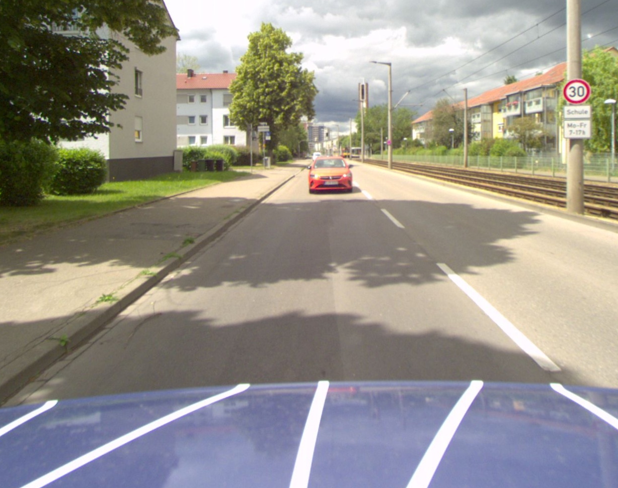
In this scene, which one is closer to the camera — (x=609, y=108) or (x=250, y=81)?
(x=609, y=108)

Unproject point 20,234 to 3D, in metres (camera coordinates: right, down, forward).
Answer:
(-5.29, -0.23, 8.67)

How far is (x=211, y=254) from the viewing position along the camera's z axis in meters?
8.13

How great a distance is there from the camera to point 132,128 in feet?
76.5

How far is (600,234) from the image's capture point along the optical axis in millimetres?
8296

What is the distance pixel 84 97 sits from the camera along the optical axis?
814 cm

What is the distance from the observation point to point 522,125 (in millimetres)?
43191

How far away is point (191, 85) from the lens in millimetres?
53992

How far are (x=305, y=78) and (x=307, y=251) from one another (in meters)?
45.8

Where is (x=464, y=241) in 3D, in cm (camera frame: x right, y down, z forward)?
(290, -9, 847)

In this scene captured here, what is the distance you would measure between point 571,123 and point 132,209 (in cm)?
1126

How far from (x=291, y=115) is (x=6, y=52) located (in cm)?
4488

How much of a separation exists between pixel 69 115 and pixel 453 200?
1127 centimetres

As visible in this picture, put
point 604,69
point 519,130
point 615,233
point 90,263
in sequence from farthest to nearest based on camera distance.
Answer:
point 519,130 > point 604,69 > point 615,233 > point 90,263

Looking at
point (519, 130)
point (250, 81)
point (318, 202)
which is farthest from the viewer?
point (250, 81)

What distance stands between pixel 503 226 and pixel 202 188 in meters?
13.1

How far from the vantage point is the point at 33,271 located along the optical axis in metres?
6.59

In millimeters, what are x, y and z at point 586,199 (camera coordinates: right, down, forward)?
(8930, -1427, 14249)

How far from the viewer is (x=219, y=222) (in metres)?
11.0

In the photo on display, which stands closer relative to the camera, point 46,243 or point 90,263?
point 90,263

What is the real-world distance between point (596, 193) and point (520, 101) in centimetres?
3732

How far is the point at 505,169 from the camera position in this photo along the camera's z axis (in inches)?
1249

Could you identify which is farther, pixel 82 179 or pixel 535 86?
pixel 535 86
